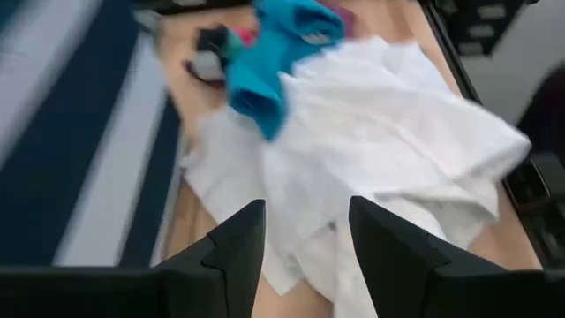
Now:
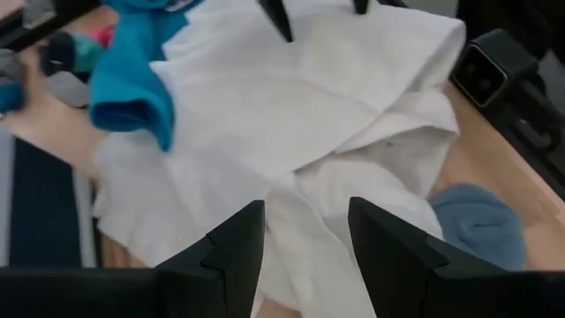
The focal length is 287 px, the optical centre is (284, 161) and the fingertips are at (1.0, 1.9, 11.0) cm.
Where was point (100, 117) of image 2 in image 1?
[234, 97]
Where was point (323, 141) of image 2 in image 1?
[399, 181]
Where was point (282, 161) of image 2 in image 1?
[367, 184]
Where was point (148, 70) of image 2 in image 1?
[276, 77]
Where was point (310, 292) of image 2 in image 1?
[349, 288]
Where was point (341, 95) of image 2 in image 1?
[423, 155]
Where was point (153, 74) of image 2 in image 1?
[278, 82]
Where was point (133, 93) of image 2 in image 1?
[267, 91]
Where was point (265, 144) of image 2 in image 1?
[356, 167]
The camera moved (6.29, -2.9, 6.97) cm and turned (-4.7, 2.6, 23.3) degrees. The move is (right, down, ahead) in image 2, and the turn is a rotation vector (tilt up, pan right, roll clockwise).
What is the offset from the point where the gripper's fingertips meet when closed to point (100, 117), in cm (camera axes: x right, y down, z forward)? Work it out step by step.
Same point in image 1: (234, 97)
Lens distortion: small
With the camera's turn undone = (234, 97) rotated by (4.7, -2.6, -23.3) degrees = (193, 100)
Shift in x = 193 - 100 = 93 px
Pixels from centre = 193 - 284 = -91 px
Depth = (focal length * move right - pixels from centre * move ahead) / shift = (287 * 6.29 - (-91) * 6.97) / 93 = (1805.23 - (-634.27)) / 93 = 2439.5 / 93 = 26.2 cm
Right of the camera: about -17.1 cm
Down from the camera: about -4.1 cm
Offset = (right, down, depth) - fingertips = (-17.1, -4.1, 26.2) - (1.0, 1.9, 11.0) = (-18.1, -6.0, 15.2) cm
Between the fingers? no
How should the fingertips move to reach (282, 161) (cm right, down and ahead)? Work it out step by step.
Same point in image 1: (367, 184)
Lens distortion: small
With the camera's turn undone = (367, 184) rotated by (4.7, -2.6, -23.3) degrees = (351, 129)
Shift in x = 351 - 282 = 69 px
Pixels from centre = 351 - 284 = 67 px
Depth = (focal length * move right - pixels from centre * move ahead) / shift = (287 * 6.29 - 67 * 6.97) / 69 = (1805.23 - 466.99) / 69 = 1338.24 / 69 = 19.4 cm
Right of the camera = (x - centre x) * depth / focal length = (282 - 284) * 19.4 / 287 = -0.1 cm
Down from the camera = (y - centre y) * depth / focal length = (161 - 161) * 19.4 / 287 = 0.0 cm
Offset = (right, down, depth) - fingertips = (-0.1, 0.0, 19.4) - (1.0, 1.9, 11.0) = (-1.1, -1.9, 8.4) cm
Between the fingers? no
